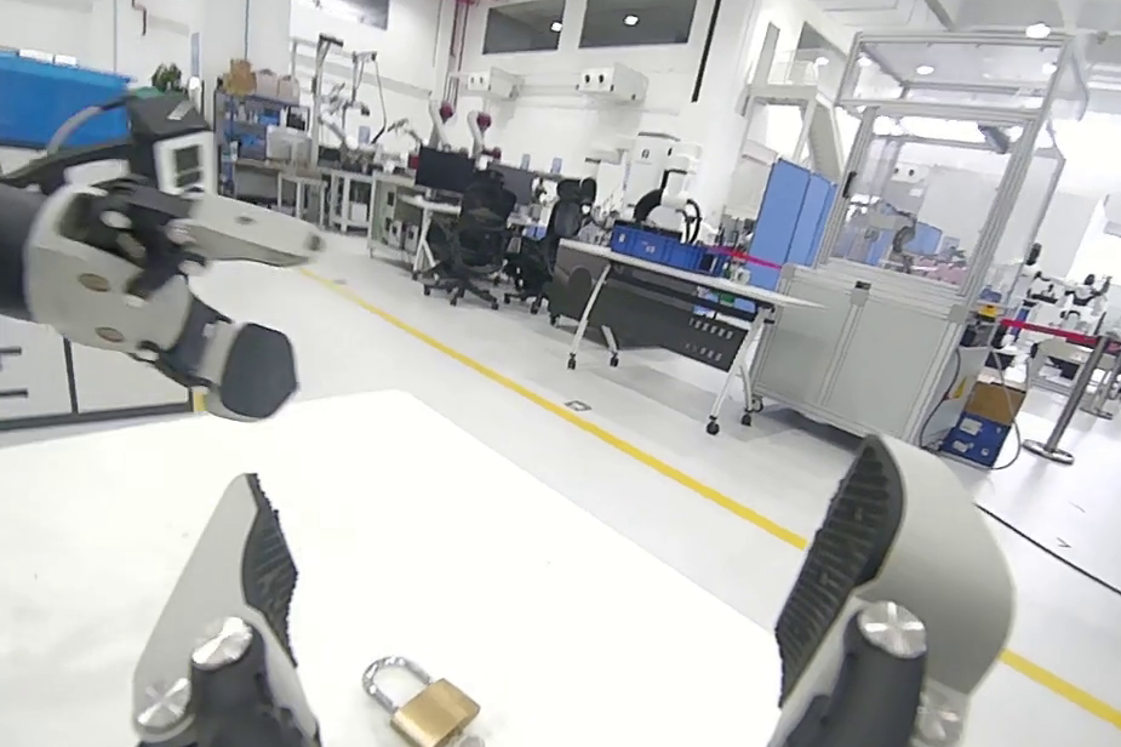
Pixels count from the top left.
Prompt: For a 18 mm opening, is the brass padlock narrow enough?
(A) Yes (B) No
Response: B

